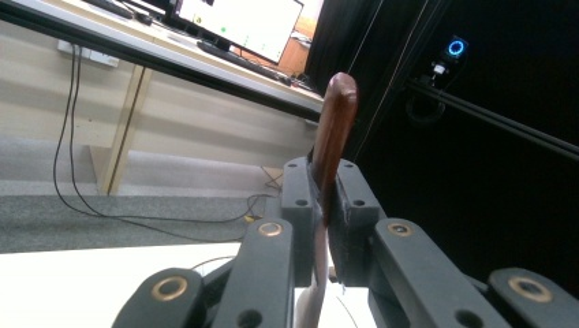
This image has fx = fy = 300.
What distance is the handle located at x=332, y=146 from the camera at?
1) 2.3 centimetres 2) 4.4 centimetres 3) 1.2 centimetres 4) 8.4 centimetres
4
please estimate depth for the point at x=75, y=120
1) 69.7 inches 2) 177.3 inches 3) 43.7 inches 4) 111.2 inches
3
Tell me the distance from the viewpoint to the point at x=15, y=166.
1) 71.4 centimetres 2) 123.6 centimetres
2
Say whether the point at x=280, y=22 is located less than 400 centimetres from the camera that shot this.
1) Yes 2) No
1
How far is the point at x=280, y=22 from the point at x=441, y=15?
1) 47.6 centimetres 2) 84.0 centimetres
2
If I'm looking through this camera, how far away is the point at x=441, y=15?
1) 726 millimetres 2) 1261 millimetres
2
